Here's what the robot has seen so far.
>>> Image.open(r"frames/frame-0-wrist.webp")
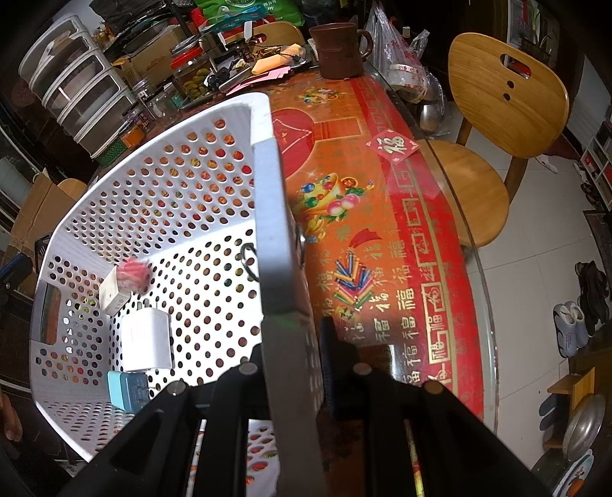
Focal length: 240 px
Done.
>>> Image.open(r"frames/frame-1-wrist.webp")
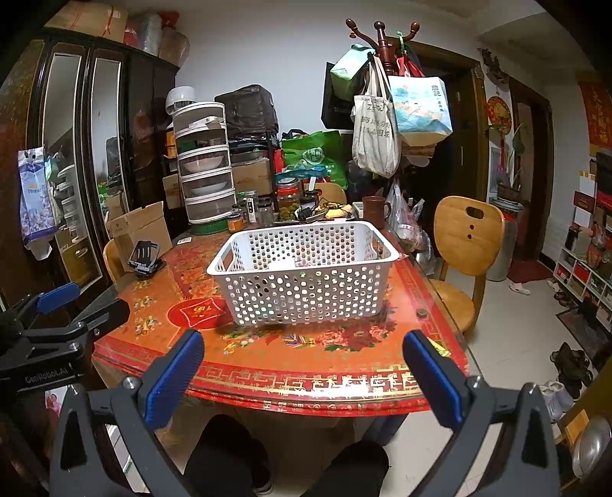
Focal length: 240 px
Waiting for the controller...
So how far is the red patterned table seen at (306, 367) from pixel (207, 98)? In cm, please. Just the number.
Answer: 191.1
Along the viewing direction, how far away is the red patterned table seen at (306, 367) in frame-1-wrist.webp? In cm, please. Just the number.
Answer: 32.6
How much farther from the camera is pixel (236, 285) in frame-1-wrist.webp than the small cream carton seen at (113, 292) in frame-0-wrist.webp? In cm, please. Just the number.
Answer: 14.3
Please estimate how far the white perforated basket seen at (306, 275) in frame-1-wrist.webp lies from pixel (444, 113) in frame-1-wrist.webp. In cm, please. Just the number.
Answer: 96.7
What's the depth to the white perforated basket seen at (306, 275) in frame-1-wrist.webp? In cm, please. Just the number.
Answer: 34.7
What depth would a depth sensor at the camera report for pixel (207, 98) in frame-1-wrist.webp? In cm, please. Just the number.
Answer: 137.3
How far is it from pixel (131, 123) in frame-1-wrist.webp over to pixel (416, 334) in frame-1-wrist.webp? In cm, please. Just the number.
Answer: 163.2
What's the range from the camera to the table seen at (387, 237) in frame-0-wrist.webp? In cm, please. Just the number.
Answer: 19.4
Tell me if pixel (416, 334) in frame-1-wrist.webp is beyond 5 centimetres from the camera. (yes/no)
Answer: yes
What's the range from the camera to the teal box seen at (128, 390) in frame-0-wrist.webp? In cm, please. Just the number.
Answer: 15.4
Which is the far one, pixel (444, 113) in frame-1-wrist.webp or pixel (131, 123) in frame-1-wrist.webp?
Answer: pixel (131, 123) in frame-1-wrist.webp
